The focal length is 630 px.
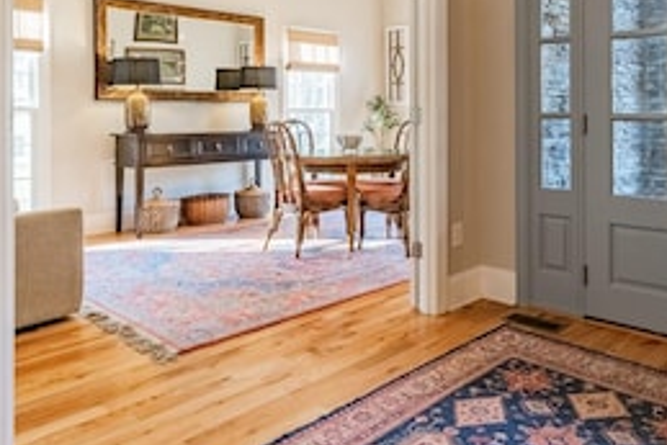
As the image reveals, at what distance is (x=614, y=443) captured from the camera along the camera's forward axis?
205 centimetres

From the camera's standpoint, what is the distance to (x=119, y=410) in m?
2.64

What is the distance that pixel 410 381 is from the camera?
263cm

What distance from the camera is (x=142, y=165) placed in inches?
236

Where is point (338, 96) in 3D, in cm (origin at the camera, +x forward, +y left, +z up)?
(768, -11, 156)

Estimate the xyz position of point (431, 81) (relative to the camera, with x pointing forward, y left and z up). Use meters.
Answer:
(3.21, -0.52, 0.75)

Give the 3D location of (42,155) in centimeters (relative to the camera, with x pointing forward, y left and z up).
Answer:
(594, 236, 63)

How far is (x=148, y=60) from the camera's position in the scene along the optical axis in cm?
598

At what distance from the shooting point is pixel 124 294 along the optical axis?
413 cm

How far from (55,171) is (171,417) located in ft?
13.3

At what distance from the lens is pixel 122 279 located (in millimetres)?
4502

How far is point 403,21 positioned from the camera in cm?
782

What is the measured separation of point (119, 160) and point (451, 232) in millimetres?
3760

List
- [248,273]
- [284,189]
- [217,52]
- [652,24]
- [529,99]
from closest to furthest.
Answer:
[652,24], [529,99], [248,273], [284,189], [217,52]

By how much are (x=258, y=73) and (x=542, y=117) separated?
3.89 meters

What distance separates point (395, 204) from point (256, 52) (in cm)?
287

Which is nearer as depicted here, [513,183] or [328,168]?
[513,183]

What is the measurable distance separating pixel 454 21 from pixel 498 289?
5.02ft

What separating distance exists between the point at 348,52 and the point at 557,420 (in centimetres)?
612

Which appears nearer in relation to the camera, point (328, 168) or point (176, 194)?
point (328, 168)

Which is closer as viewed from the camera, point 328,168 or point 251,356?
point 251,356

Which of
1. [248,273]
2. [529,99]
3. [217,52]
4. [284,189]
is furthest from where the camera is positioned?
[217,52]

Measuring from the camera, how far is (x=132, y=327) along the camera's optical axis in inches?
139
